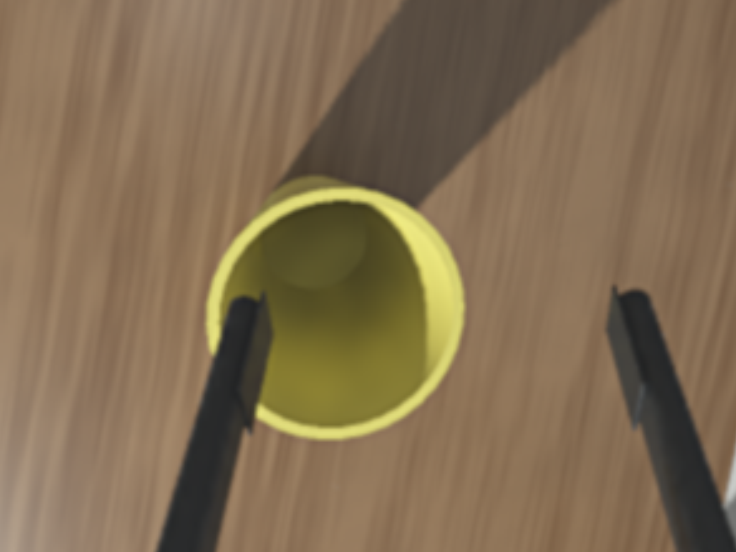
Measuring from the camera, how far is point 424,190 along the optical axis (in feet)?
1.072

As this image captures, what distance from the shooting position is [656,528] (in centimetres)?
38.7

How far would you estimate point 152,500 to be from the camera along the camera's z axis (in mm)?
346

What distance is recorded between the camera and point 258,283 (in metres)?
0.291

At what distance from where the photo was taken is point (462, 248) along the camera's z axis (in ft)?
1.103

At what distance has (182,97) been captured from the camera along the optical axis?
303 mm

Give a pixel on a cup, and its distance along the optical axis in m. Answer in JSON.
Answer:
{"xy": [344, 306], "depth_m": 0.304}

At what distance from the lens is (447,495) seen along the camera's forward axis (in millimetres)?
366
